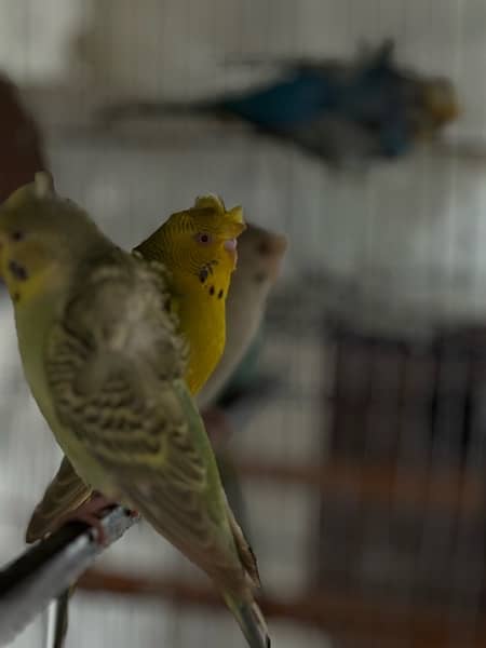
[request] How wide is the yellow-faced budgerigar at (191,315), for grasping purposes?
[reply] 46 millimetres.
